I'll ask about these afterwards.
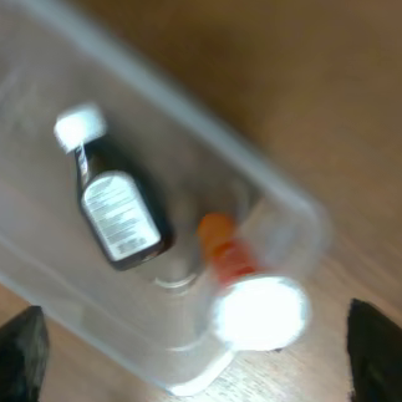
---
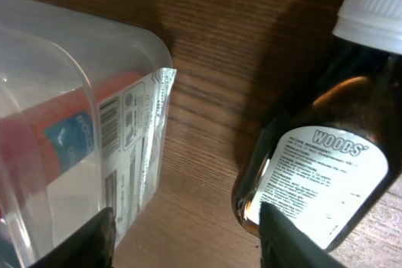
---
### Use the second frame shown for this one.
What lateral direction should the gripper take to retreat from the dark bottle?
left

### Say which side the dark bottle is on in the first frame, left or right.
left

